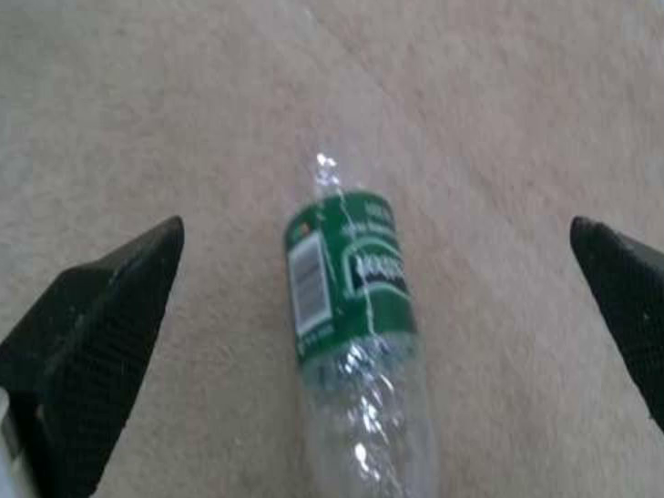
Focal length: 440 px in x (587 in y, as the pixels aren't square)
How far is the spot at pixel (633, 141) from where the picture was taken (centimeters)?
Approximately 32.3 centimetres.
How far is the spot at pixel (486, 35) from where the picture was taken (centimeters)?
Approximately 33.7 centimetres.
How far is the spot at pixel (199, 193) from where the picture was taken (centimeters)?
Approximately 24.2 centimetres.
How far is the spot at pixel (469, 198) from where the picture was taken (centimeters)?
Approximately 26.1 centimetres.
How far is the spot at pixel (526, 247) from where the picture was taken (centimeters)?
Approximately 25.7 centimetres.
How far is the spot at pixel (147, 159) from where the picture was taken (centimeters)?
Approximately 23.9 centimetres.
